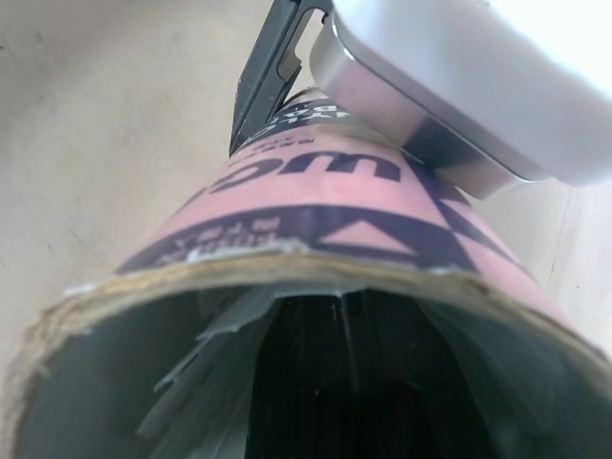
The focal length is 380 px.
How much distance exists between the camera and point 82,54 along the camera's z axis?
155 mm

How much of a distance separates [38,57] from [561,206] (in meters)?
0.285

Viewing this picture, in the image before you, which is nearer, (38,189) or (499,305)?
(499,305)

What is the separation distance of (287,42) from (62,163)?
105 mm

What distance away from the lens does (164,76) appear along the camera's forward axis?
164mm

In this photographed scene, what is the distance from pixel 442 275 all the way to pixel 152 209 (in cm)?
14.7

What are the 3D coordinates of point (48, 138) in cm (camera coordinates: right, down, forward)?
(-10.4, -3.8, 14.9)

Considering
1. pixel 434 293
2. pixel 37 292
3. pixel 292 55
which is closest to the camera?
pixel 434 293

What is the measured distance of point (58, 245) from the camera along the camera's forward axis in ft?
0.486

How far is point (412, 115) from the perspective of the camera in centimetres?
5.5

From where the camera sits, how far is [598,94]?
0.044 m

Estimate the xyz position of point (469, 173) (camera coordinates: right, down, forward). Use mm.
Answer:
(26, -9, 60)

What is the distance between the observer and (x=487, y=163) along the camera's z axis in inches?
2.25

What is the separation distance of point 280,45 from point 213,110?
2.77 inches

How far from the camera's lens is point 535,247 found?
8.73 inches

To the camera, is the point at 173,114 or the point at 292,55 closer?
the point at 292,55

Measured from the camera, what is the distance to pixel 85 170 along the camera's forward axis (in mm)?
153

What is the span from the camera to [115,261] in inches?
6.05

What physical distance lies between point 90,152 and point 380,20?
0.482 feet

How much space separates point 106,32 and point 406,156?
0.159 meters

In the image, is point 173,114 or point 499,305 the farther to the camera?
point 173,114

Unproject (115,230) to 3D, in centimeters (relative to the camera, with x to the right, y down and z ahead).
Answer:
(-7.9, 0.0, 15.4)

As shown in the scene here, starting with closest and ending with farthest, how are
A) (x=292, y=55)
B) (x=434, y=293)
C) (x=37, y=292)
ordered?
(x=434, y=293)
(x=292, y=55)
(x=37, y=292)
